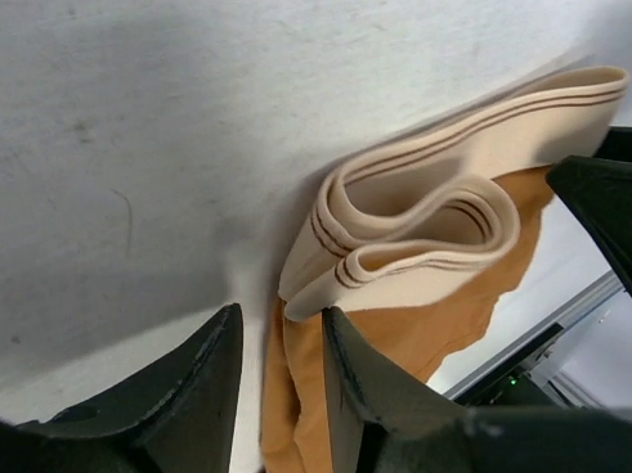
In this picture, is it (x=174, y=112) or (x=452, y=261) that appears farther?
(x=452, y=261)

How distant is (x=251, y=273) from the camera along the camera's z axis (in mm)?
156

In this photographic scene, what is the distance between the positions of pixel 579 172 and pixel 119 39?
169mm

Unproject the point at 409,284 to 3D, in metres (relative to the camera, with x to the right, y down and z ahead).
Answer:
(0.028, 0.014, 0.151)

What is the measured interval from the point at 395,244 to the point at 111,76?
0.08 m

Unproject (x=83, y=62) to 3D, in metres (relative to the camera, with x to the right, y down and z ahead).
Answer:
(-0.041, -0.031, 0.089)

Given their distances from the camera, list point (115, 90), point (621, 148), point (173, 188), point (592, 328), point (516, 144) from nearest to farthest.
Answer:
point (115, 90) → point (173, 188) → point (516, 144) → point (621, 148) → point (592, 328)

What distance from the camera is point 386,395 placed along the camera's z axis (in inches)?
3.20

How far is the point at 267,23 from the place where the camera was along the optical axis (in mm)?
107

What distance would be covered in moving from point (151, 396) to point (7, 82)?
5.7cm

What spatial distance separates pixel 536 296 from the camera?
0.40 metres

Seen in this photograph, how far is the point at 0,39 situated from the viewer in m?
0.08

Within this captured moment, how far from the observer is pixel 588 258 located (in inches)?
17.11

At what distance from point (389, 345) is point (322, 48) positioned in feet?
0.46

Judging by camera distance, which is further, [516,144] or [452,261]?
[516,144]

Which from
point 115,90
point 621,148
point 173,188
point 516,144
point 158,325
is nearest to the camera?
point 115,90

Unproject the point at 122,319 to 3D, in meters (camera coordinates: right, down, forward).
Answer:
(-0.051, 0.022, 0.133)

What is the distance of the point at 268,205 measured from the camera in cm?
14.2

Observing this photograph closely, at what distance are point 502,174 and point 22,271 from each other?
0.569 ft

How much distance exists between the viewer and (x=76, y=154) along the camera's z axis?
0.10 meters

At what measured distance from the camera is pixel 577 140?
0.21 meters

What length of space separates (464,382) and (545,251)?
0.510 feet

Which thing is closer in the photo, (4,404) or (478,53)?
(4,404)
